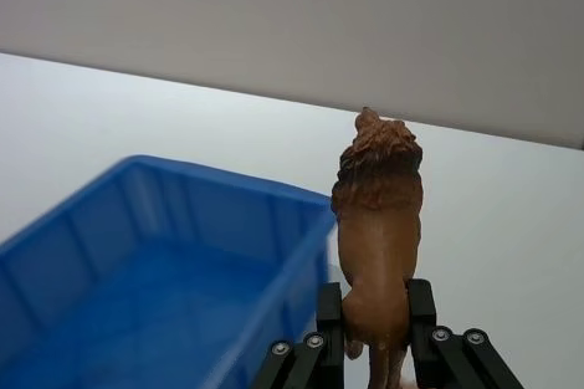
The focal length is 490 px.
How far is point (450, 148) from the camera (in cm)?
48.5
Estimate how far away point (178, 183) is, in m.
0.356
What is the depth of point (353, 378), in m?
0.293
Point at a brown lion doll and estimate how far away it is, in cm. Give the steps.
Pixel: (379, 210)
Endpoints: (338, 252), (418, 252)
Size in pixels = 418 − 338 = 80 px
Physical size ≈ 2.8 cm
Distance from the camera = focal length × physical size / size in pixels = 490 × 2.8 / 80 = 17.1 cm
